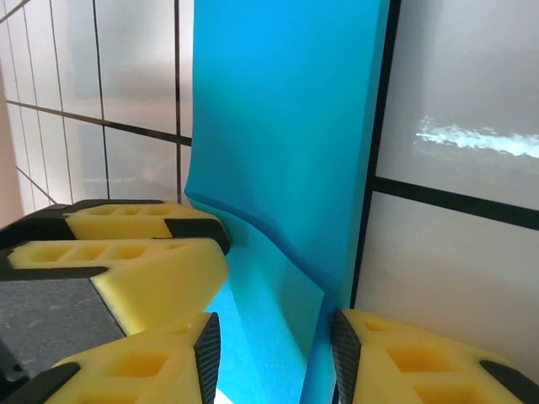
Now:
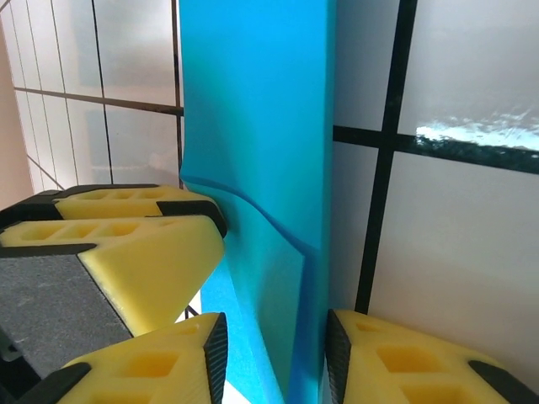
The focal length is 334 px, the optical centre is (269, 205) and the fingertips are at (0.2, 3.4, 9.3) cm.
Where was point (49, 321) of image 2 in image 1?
[57, 342]
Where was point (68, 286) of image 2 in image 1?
[79, 309]
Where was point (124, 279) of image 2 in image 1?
[134, 302]
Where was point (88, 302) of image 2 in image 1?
[97, 324]
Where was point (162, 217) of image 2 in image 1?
[169, 239]
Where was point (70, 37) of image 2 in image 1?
[70, 53]
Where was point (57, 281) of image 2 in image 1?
[68, 304]
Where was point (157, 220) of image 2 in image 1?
[165, 242]
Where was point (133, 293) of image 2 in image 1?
[142, 315]
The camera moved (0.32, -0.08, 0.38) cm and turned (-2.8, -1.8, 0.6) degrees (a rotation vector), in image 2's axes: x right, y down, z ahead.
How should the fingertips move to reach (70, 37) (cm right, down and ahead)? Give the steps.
In image 1: (70, 53)
Lens distortion: small
Without the rotation = (70, 53) rotated by (2.8, 1.8, -0.6) degrees = (78, 38)
Parallax in x = 78 - 70 = 8 px, too small to triangulate
Depth by eye ~ 24.3 cm
Right of the camera ~ -14.7 cm
Down from the camera ~ -12.4 cm
Offset = (right, down, depth) - fingertips = (-14.7, -12.4, 24.3) - (0.2, 3.4, 9.3) = (-14.9, -15.8, 15.0) cm
Between the fingers? no
